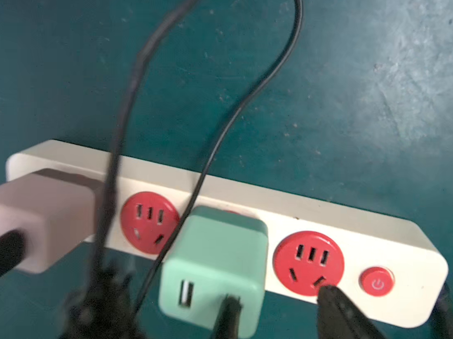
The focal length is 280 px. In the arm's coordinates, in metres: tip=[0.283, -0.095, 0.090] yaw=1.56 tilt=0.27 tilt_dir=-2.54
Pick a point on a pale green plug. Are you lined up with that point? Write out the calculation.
Pale green plug: pixel (216, 259)
Where the gripper would land: (225, 300)
Offset right in the image ≈ -0.006 m
Offset up in the image ≈ 0.004 m
Image right, in the arm's axes = (cos(yaw), sin(yaw)) = (cos(1.56), sin(1.56)) = (0.011, 1.000)
Image up, in the arm's axes = (-sin(yaw), cos(yaw)) = (-1.000, 0.011)
Move = offset right × image right + offset up × image up = -0.006 × (0.011, 1.000) + 0.004 × (-1.000, 0.011) = (-0.004, -0.006) m
Goal = tip + move = (0.283, -0.095) + (-0.004, -0.006) = (0.279, -0.101) m
Length of the move = √((-0.004)² + (-0.006)²) = 0.007 m
Lined up (within 0.02 m)? 0.007 < 0.02, so yes
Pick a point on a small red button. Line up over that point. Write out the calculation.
Small red button: pixel (375, 278)
Where the gripper would land: (225, 300)
Offset right in the image ≈ 0.068 m
Offset up in the image ≈ -0.024 m, after correcting for the viewing angle (in raw pixels, the point is above the landing spot)
Image right, in the arm's axes = (cos(yaw), sin(yaw)) = (cos(1.56), sin(1.56)) = (0.011, 1.000)
Image up, in the arm's axes = (-sin(yaw), cos(yaw)) = (-1.000, 0.011)
Move = offset right × image right + offset up × image up = 0.068 × (0.011, 1.000) + (-0.024) × (-1.000, 0.011) = (0.025, 0.068) m
Goal = tip + move = (0.283, -0.095) + (0.025, 0.068) = (0.308, -0.027) m
Length of the move = √(0.025² + 0.068²) = 0.072 m
Lined up before moving (within 0.02 m)? 0.072 ≥ 0.02, so no
